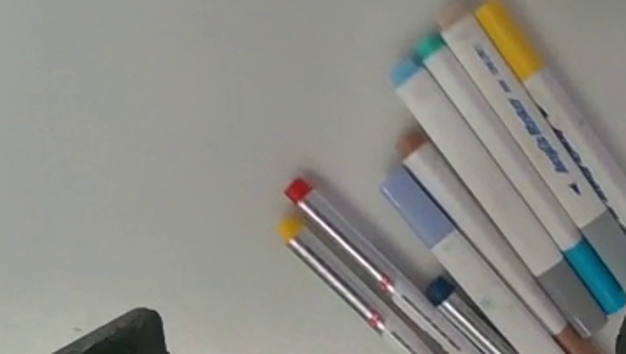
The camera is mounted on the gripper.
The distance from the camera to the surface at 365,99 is 28.8cm.
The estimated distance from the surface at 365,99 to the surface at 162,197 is 9.1cm.
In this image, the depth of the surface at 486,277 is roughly 27.3cm.
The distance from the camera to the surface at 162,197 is 31.0cm.
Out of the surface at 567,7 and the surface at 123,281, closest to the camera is the surface at 567,7.
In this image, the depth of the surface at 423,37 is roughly 28.1cm.
